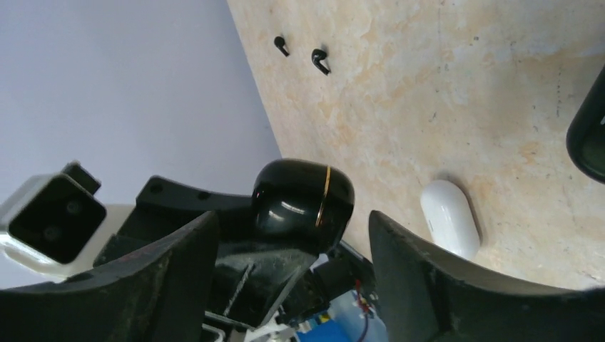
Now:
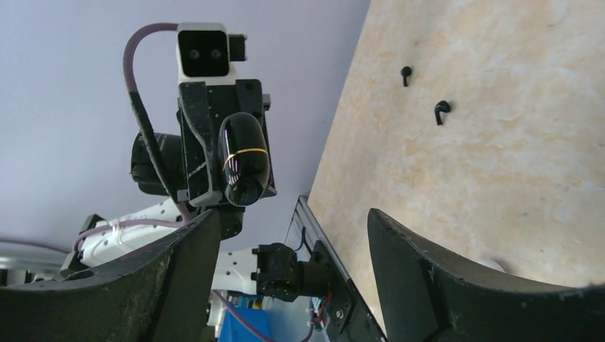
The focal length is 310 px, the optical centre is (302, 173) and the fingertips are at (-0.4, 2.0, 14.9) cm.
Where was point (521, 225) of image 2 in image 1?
[439, 128]
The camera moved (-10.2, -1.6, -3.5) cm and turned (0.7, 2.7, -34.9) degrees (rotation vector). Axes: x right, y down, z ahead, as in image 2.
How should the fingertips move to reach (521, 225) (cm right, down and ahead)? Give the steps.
Match in image 1: (439, 128)
Lens distortion: small
Corrected for the turn = (439, 128) rotated by (-0.7, -2.7, 34.9) degrees = (423, 213)
Shift in x = 423 - 521 = -98 px
Pixels from centre = 423 - 302 = 121 px
Depth = (focal length × move right - pixels from centre × move ahead) / shift = (310 × (-10.2) - 121 × (-3.5)) / (-98) = (-3162 - (-423.5)) / (-98) = -2738.5 / (-98) = 27.9 cm
Right of the camera ≈ 20.0 cm
Down from the camera ≈ 4.8 cm
From the fingertips = (right, down, depth) - fingertips = (20.0, 4.8, 27.9) - (-0.4, 2.0, 14.9) = (20.4, 2.8, 13.0) cm
Would the fingertips close on that exact spot? no
